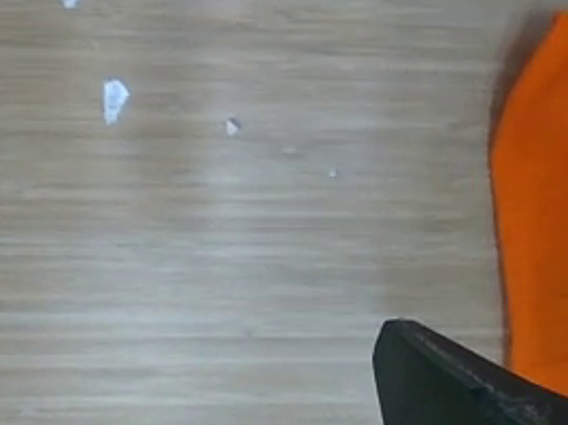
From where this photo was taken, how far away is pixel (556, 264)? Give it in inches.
It's about 14.4 in away.

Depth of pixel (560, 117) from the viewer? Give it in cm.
It's 34.8 cm away.

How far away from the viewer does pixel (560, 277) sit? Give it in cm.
Pixel (560, 277) sits about 36.7 cm away.

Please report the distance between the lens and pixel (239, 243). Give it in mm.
The depth is 332 mm.

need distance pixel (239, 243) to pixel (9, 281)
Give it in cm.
That's roughly 9.1 cm.

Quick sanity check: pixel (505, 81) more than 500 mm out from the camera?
nope

